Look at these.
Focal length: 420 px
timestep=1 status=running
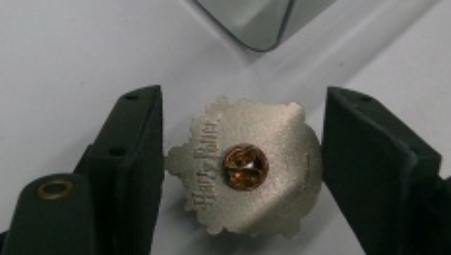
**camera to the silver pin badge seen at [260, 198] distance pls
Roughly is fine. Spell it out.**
Nine centimetres.

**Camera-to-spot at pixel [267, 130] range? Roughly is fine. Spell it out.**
Ten centimetres.

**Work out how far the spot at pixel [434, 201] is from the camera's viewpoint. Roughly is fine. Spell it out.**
Seven centimetres.

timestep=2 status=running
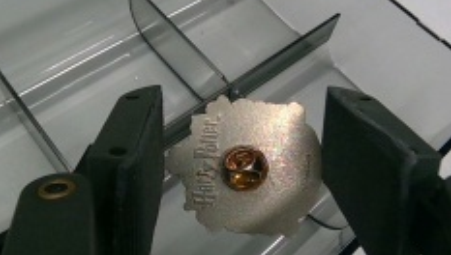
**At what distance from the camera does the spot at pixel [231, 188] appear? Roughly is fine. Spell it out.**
Ten centimetres.

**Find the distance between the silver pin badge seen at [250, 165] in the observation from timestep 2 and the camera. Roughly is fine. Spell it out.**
Ten centimetres.

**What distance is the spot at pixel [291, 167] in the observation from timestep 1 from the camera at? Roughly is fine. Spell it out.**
Ten centimetres.

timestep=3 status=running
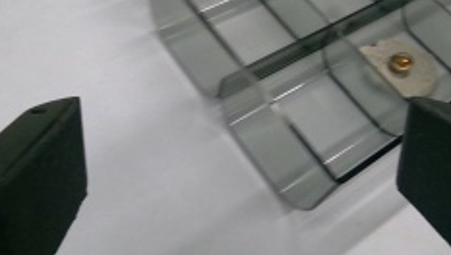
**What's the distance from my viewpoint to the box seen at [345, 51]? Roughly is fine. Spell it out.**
Nineteen centimetres.

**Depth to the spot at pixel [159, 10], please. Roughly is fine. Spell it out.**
Nineteen centimetres.

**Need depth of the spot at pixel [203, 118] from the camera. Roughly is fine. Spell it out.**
Nineteen centimetres.

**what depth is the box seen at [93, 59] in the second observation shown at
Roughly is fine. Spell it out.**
Seventeen centimetres.

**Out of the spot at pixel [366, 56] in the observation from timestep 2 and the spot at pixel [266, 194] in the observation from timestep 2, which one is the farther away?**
The spot at pixel [366, 56] in the observation from timestep 2.

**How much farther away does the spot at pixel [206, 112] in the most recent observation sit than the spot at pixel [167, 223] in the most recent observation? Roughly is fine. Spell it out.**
Three centimetres.

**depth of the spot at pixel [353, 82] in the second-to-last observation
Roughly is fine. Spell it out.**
Eighteen centimetres.

